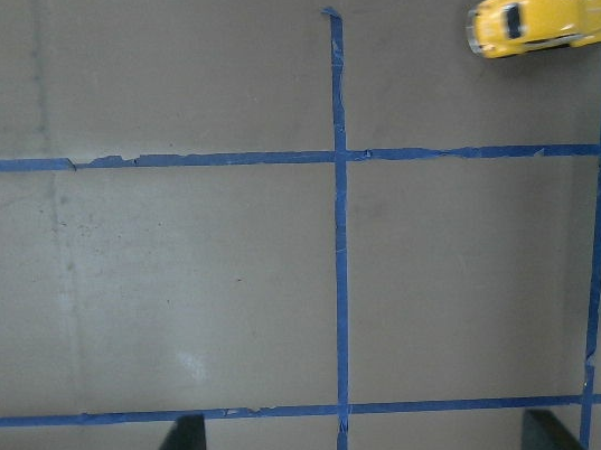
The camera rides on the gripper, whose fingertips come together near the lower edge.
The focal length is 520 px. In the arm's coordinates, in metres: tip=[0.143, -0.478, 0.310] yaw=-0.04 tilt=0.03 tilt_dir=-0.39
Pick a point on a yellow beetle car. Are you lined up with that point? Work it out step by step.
Yellow beetle car: at (509, 25)
Going straight down, the gripper lands at: (327, 265)
Gap right in the image ≈ 0.146 m
Gap up in the image ≈ 0.197 m
Image right, in the arm's axes = (cos(yaw), sin(yaw)) = (cos(-0.04), sin(-0.04)) = (0.999, -0.040)
Image up, in the arm's axes = (-sin(yaw), cos(yaw)) = (0.040, 0.999)
Move = gap right * image right + gap up * image up = 0.146 * (0.999, -0.040) + 0.197 * (0.040, 0.999) = (0.154, 0.191) m
Goal = tip + move = (0.143, -0.478) + (0.154, 0.191) = (0.297, -0.287) m
Length of the move = sqrt(0.154^2 + 0.191^2) = 0.245 m
Lined up (within 0.02 m)? 0.245 >= 0.02, so no
